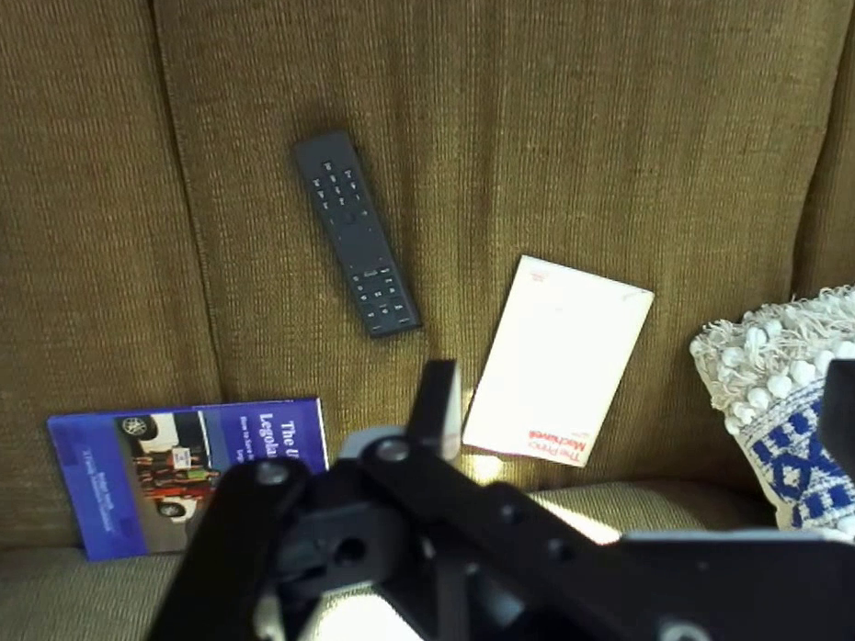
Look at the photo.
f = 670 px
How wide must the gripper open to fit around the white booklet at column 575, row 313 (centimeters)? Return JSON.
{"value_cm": 12.3}
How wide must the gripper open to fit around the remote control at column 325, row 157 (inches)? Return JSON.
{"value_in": 1.7}
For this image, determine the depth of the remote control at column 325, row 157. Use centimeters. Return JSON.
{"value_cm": 51.9}
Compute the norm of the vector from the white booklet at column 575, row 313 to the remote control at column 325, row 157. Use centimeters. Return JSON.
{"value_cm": 24.7}
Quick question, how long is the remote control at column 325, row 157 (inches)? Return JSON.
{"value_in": 6.8}
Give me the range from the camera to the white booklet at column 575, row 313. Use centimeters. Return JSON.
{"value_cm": 60.1}
